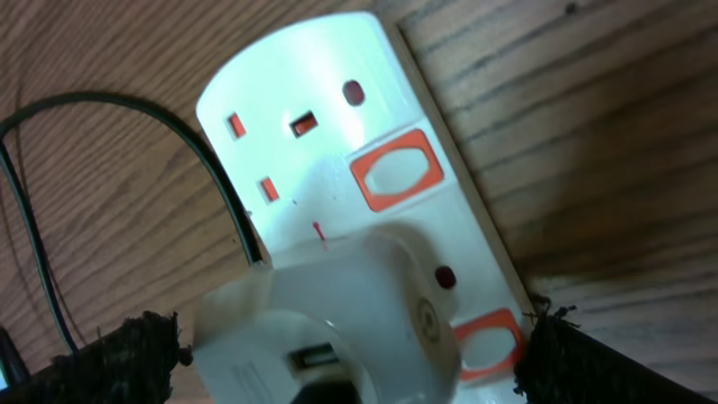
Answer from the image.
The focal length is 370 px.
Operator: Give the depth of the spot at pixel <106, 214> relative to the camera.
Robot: 19.6 centimetres.
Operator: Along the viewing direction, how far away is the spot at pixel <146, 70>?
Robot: 15.6 centimetres.
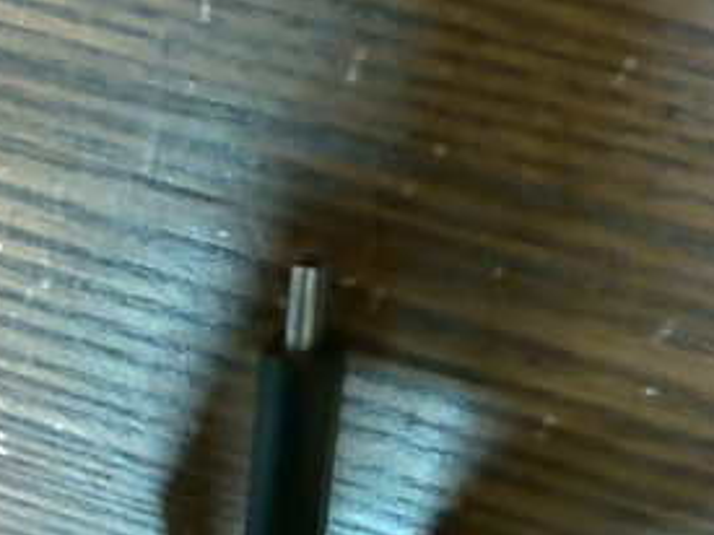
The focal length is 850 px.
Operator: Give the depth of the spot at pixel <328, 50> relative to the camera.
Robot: 6.9 centimetres.
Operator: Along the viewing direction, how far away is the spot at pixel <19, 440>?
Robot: 9.4 centimetres.
